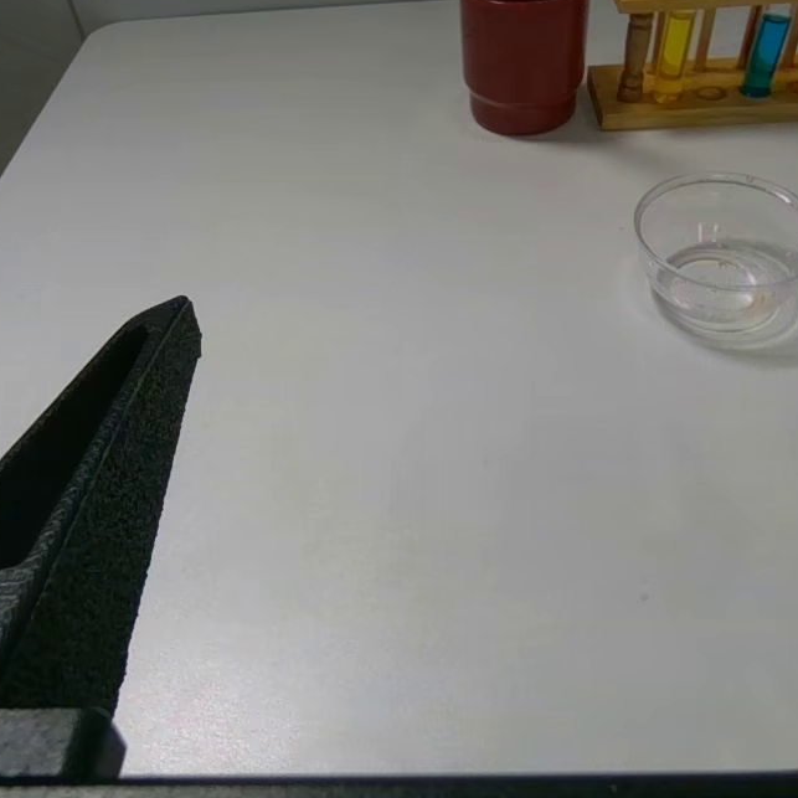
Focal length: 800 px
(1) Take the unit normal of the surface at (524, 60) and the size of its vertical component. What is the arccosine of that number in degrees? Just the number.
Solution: 89
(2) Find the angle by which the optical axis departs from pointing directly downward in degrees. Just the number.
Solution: 40
